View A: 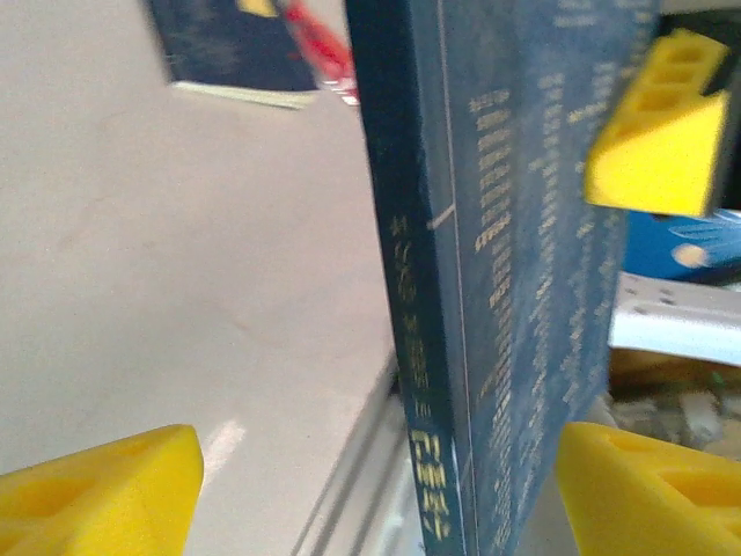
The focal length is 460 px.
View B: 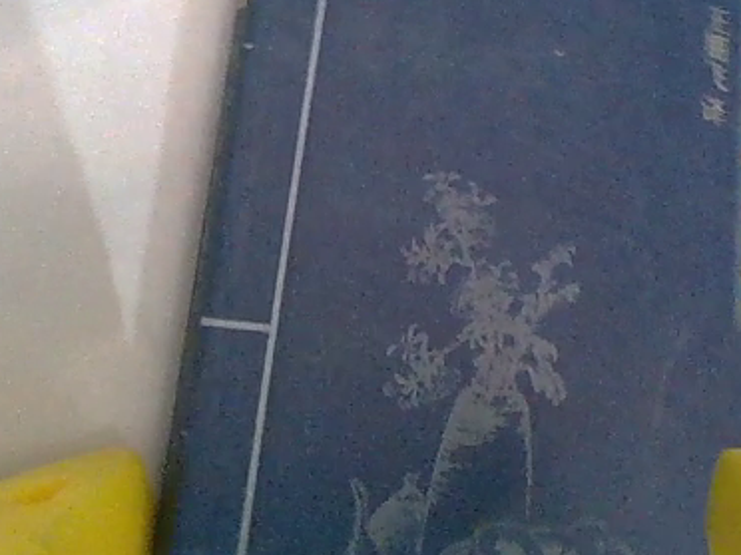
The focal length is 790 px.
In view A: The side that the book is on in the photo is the left.
